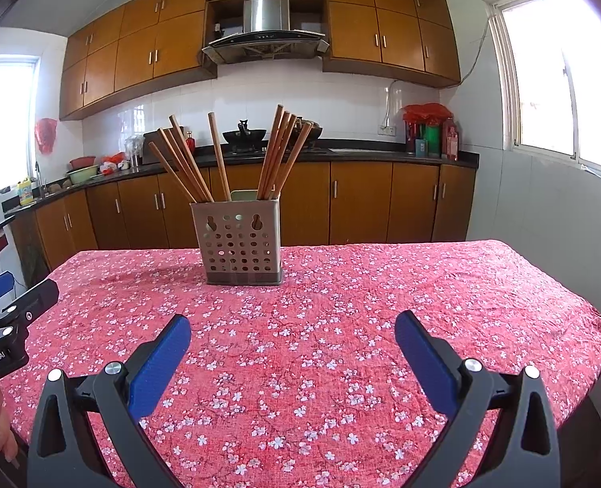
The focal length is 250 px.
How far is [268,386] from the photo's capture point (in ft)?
0.702

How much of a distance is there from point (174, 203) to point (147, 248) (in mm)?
444

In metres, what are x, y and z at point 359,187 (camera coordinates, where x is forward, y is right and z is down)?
(1.492, 0.371, -0.356)

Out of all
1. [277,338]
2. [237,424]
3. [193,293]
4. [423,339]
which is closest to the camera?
[423,339]

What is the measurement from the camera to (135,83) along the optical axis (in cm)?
125.8

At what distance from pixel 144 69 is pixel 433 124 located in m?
2.290

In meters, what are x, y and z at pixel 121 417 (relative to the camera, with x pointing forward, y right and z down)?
(0.041, -0.048, 0.048)

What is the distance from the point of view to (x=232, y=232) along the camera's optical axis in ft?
1.148

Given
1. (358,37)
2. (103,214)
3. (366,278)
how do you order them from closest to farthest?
(366,278) → (358,37) → (103,214)

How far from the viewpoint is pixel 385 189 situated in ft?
4.931

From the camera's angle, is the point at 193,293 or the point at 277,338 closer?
the point at 277,338

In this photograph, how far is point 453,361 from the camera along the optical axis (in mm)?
67

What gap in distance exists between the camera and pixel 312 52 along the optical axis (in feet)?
4.791

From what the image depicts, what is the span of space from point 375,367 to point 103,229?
6.858ft

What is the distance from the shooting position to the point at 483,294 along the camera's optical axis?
0.332 metres

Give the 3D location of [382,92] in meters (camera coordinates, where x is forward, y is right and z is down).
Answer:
(1.737, 0.707, -1.289)

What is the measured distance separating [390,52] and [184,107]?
5.607 feet

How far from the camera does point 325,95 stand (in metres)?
1.741

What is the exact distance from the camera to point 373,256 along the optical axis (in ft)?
1.571

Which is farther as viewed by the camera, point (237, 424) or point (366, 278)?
point (366, 278)

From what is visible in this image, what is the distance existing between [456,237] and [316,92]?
1.614m

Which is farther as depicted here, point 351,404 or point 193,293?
point 193,293

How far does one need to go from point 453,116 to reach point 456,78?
1.179 ft
